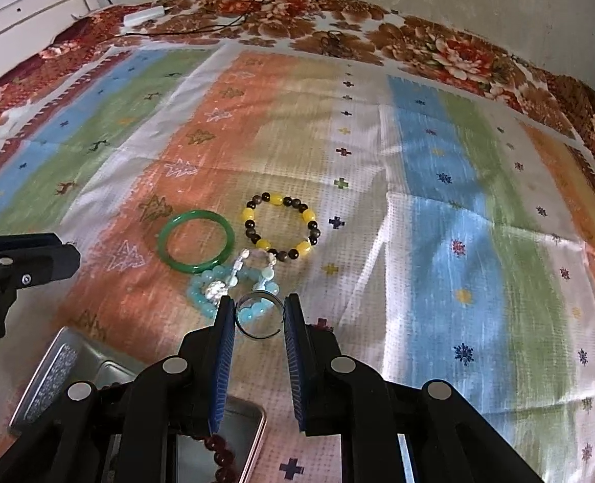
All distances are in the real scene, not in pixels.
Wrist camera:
Euclidean distance the point at 404,228 to the point at 379,408: 0.28 m.
farther from lens, the point at 404,228 or the point at 255,413: The point at 404,228.
range to the point at 40,130: 0.39 m.
camera range to the point at 263,273: 0.26 m.
